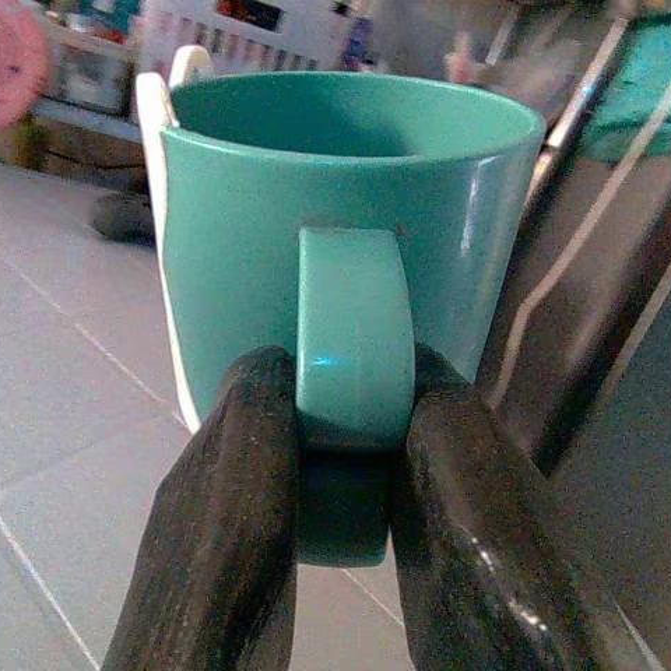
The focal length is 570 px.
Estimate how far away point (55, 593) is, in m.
0.204
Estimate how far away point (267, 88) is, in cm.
15.7
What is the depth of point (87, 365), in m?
0.344
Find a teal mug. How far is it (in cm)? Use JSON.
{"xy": [337, 208], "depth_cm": 8.8}
